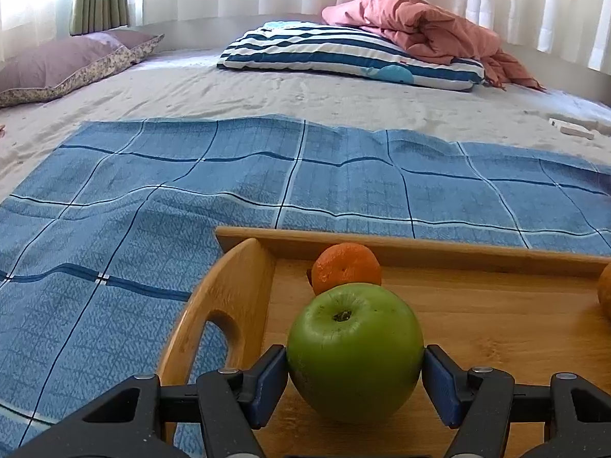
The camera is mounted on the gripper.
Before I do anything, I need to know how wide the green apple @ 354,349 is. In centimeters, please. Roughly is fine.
5 centimeters
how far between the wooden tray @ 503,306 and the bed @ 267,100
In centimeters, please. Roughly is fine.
57 centimeters
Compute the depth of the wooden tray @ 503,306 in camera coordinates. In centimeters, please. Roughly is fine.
24 centimeters
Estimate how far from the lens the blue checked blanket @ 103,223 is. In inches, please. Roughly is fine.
10 inches
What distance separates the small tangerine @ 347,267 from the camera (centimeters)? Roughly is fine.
21 centimeters
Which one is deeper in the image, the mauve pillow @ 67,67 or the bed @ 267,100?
The mauve pillow
